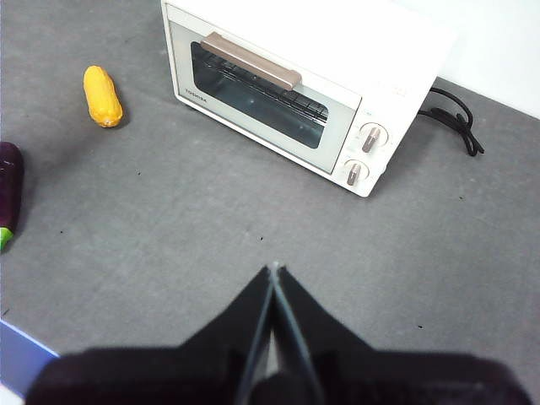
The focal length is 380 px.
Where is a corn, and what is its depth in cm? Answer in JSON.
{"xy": [102, 95], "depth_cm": 61.6}
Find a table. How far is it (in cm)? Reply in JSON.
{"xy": [186, 228], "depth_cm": 55.1}
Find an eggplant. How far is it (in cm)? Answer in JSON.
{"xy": [10, 190], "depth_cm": 51.7}
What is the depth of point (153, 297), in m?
0.493
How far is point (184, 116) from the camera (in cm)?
66.4
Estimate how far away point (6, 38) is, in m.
0.709
